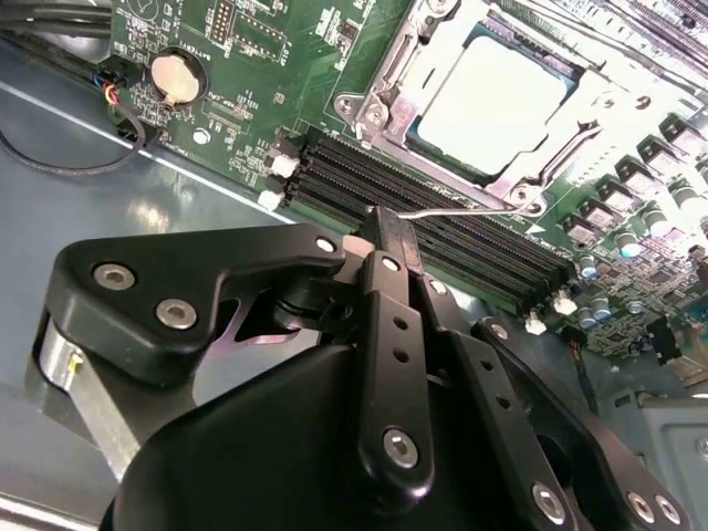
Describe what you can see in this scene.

A black robotic gripper reaches over a green circuit board that sits on a grey metal surface. The board has a metal-framed processor socket, a row of long black memory slots, a round coin battery and many small components. Some dark cables run along the left side.

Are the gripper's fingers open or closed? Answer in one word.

Closed

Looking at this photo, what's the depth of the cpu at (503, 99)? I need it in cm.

Close to 15.7 cm.

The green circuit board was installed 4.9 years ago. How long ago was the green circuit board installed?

The green circuit board was installed 4.9 years ago.

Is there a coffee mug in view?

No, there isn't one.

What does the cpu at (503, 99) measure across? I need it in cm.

About 4.2 cm across.

